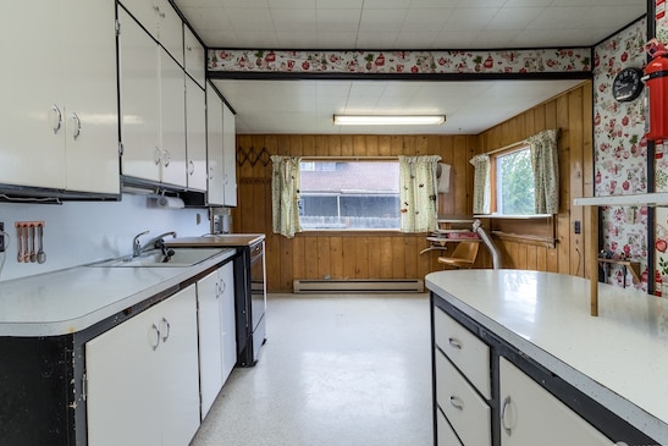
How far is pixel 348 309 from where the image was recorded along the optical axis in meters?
4.33

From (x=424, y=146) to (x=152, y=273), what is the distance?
14.7 feet

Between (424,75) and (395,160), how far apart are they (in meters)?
2.23

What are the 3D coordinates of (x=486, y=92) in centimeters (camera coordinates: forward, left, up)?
(341, -144, 125)

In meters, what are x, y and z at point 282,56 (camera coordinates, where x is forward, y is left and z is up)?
(2.90, 0.44, 1.41)

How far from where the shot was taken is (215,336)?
2.11 meters

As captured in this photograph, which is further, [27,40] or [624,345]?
[27,40]

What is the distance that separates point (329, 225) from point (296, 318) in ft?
5.54

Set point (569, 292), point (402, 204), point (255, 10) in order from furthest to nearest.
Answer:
point (402, 204) → point (255, 10) → point (569, 292)

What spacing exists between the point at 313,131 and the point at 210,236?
2234mm

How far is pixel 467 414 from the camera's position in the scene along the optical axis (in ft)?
4.07

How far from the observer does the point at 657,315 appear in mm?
1049

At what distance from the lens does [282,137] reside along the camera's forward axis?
506 centimetres

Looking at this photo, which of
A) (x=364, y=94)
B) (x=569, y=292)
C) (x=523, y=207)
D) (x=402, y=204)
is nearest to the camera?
(x=569, y=292)

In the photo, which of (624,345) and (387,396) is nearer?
(624,345)

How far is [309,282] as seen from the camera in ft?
16.8

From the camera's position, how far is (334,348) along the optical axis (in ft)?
10.3

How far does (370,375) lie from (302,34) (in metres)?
2.62

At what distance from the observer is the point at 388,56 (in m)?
2.98

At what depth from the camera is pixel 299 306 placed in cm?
447

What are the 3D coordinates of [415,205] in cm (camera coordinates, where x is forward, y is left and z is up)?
(514, -116, 25)

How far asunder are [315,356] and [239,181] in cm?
298

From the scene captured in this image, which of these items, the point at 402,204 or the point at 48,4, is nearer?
the point at 48,4
